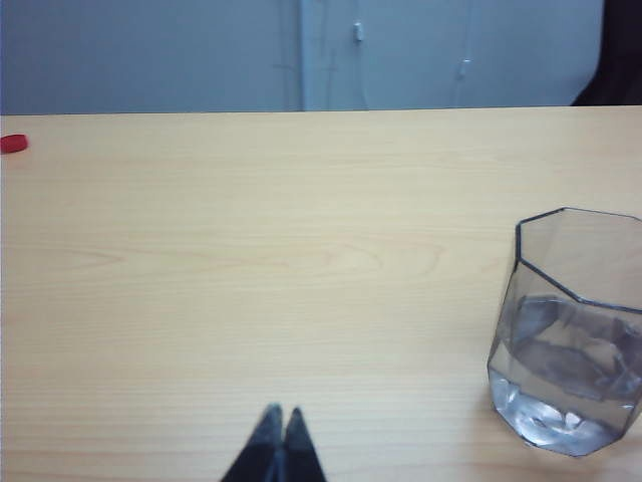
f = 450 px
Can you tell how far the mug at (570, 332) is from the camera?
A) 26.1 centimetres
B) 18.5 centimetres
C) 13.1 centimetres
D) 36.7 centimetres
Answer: B)
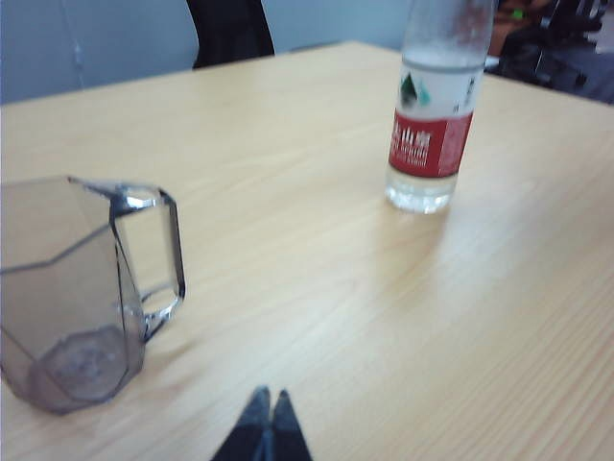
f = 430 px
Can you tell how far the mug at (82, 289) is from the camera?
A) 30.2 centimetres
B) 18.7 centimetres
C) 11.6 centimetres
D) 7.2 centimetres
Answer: B)
